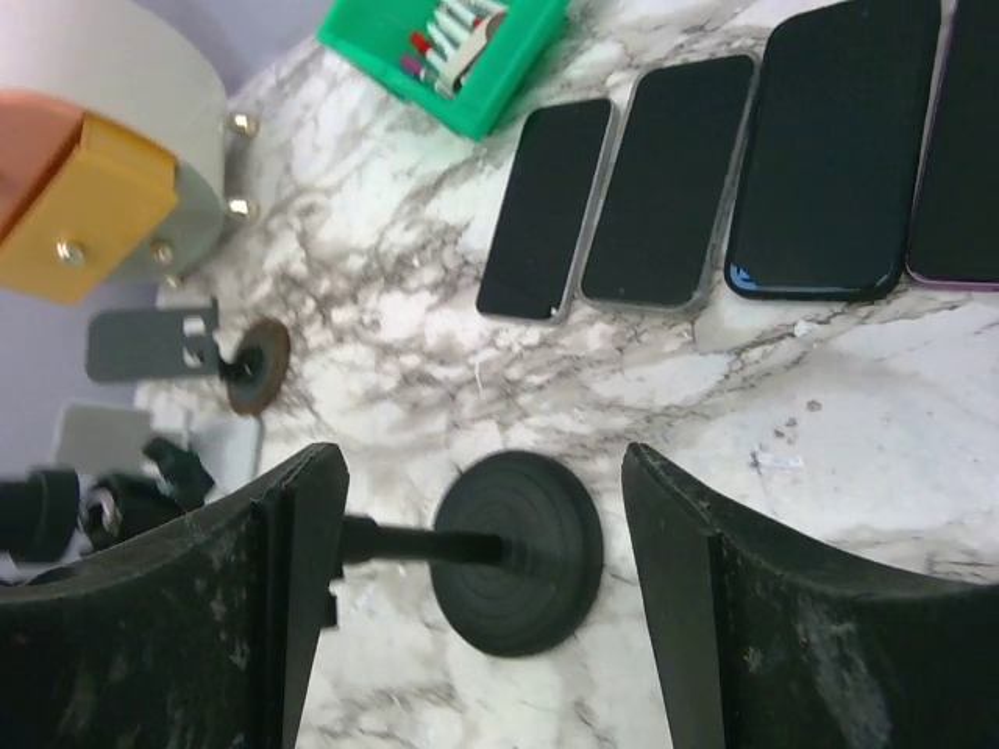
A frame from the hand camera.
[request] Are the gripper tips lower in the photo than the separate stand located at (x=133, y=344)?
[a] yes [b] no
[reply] [a]
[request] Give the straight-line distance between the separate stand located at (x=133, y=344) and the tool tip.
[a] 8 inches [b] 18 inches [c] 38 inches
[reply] [b]
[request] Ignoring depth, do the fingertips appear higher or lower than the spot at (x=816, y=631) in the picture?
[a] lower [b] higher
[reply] [b]
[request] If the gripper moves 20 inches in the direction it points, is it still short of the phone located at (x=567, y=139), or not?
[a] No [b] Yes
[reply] [a]
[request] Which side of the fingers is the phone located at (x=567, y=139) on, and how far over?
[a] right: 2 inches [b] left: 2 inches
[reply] [a]
